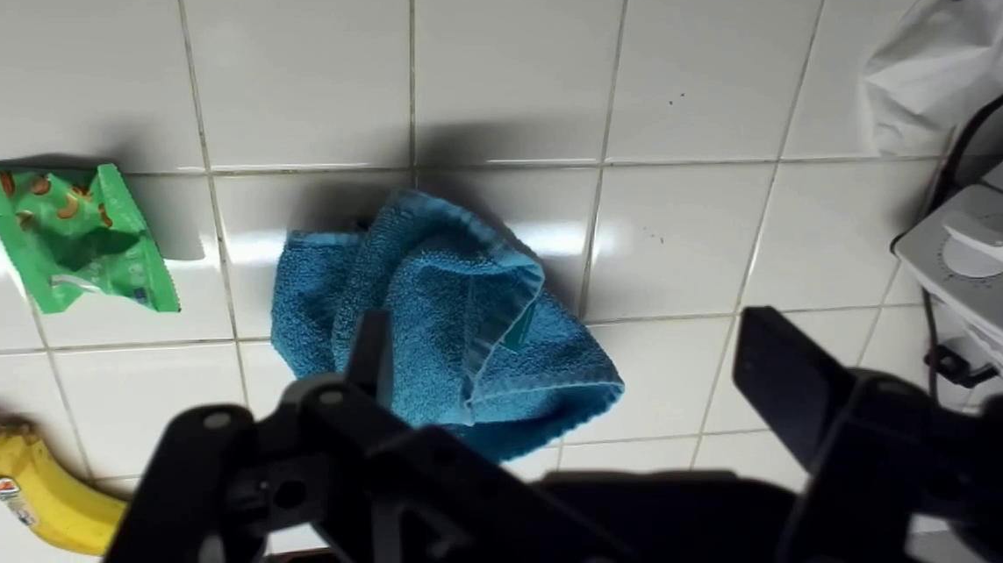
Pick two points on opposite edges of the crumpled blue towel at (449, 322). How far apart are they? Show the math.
Physical size ≈ 20.9 cm
Edge pixels: (283, 252), (622, 395)
Apparent size = √((622 − 283)² + (395 − 252)²) = 368 px
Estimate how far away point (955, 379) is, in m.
0.47
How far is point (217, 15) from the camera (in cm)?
31.5
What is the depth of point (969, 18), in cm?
33.0
